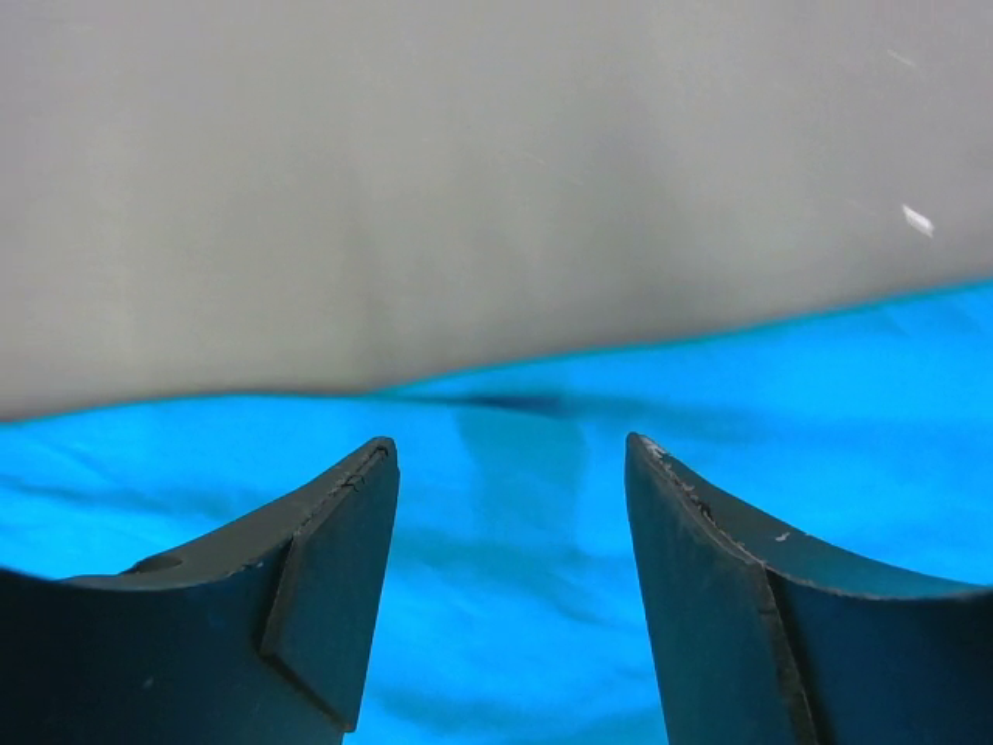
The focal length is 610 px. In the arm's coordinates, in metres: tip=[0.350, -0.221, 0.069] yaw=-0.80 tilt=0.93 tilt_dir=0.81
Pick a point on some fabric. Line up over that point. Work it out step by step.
Fabric: pixel (846, 422)
Where the gripper would land: (517, 441)
Offset right in the image ≈ 0.099 m
Offset up in the image ≈ 0.006 m
Image right, in the arm's axes = (cos(yaw), sin(yaw)) = (cos(-0.80), sin(-0.80)) = (0.697, -0.717)
Image up, in the arm's axes = (-sin(yaw), cos(yaw)) = (0.717, 0.697)
Move = offset right × image right + offset up × image up = 0.099 × (0.697, -0.717) + 0.006 × (0.717, 0.697) = (0.073, -0.067) m
Target = tip + move = (0.350, -0.221) + (0.073, -0.067) = (0.423, -0.288) m
Length of the move = √(0.073² + (-0.067)²) = 0.099 m
Already lined up (within 0.02 m)? 0.099 ≥ 0.02, so no
